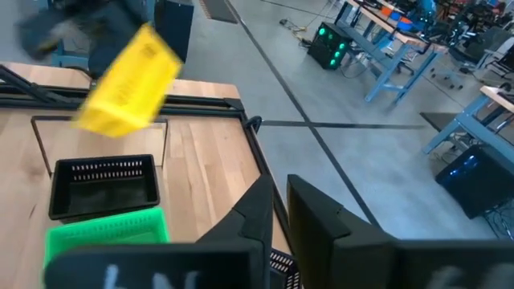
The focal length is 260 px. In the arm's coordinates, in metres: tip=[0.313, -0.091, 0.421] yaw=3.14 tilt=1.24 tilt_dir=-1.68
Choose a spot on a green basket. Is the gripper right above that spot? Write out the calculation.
Green basket: pixel (138, 227)
Spot straight below the gripper: below the picture
Offset right in the picture ≈ -0.112 m
Offset up in the picture ≈ 0.170 m
Picture right, in the arm's axes = (cos(yaw), sin(yaw)) = (cos(3.14), sin(3.14)) = (-1.000, 0.002)
Picture up, in the arm's axes = (-sin(yaw), cos(yaw)) = (-0.002, -1.000)
Move = offset right · picture right + offset up · picture up = -0.112 · (-1.000, 0.002) + 0.170 · (-0.002, -1.000) = (0.112, -0.170) m
Target = tip + move = (0.313, -0.091) + (0.112, -0.170) = (0.425, -0.261) m
Distance to move = √(0.112² + (-0.170)²) = 0.204 m
Lined up (within 0.02 m)? 0.204 ≥ 0.02, so no
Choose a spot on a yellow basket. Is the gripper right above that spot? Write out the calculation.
Yellow basket: pixel (122, 105)
Spot straight below the gripper: below the picture
Offset right in the picture ≈ -0.121 m
Offset up in the picture ≈ 0.147 m
Picture right, in the arm's axes = (cos(yaw), sin(yaw)) = (cos(3.14), sin(3.14)) = (-1.000, 0.002)
Picture up, in the arm's axes = (-sin(yaw), cos(yaw)) = (-0.002, -1.000)
Move = offset right · picture right + offset up · picture up = -0.121 · (-1.000, 0.002) + 0.147 · (-0.002, -1.000) = (0.121, -0.147) m
Target = tip + move = (0.313, -0.091) + (0.121, -0.147) = (0.434, -0.238) m
Distance to move = √(0.121² + (-0.147)²) = 0.190 m
Lined up (within 0.02 m)? 0.190 ≥ 0.02, so no
